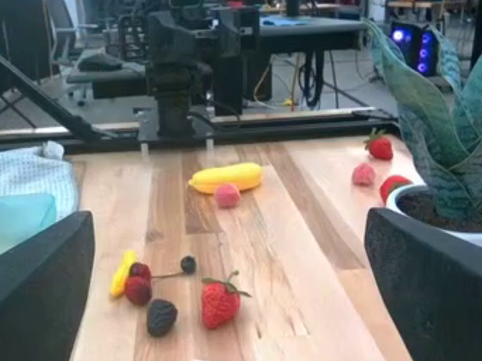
If a photographer sorted just the small red toy strawberry located at (221, 294) and the pink fruit located at (229, 196) into near and far layers, would the small red toy strawberry located at (221, 294) go in the foreground or the background? the foreground
With y measured downward from the top of the image, whose center has the higher y number, the pink fruit located at (229, 196) or the small red toy strawberry located at (221, 294)? the small red toy strawberry
Suppose a radar at the camera lens pinged once. Would the echo off the dark berry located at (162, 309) arrive after the echo off the pink fruit located at (229, 196)? no
